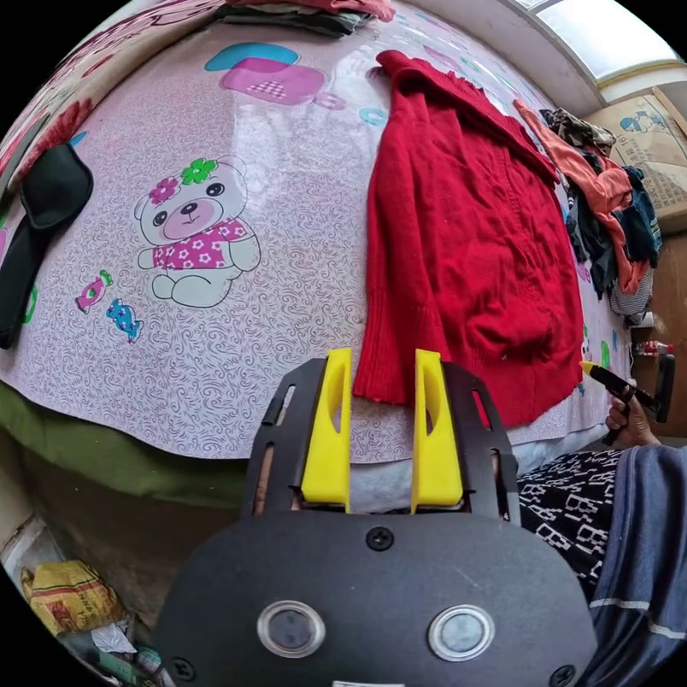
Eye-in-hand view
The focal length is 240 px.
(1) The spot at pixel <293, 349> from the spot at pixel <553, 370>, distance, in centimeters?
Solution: 40.0 cm
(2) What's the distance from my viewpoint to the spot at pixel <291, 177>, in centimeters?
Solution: 20.9 cm
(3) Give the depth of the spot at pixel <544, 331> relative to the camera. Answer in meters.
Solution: 0.257 m
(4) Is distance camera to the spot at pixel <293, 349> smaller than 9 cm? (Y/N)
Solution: N
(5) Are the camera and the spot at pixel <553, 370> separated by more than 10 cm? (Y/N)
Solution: Y
